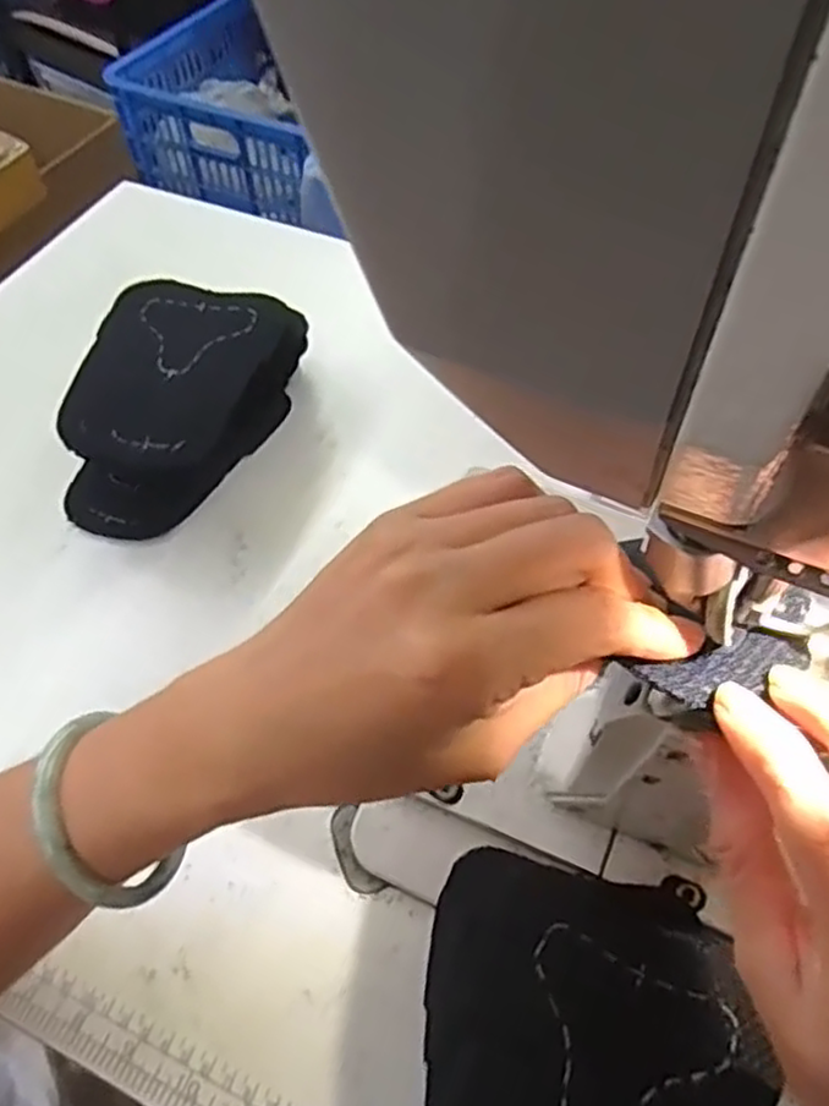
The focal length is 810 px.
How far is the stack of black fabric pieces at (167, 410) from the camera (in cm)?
48.7
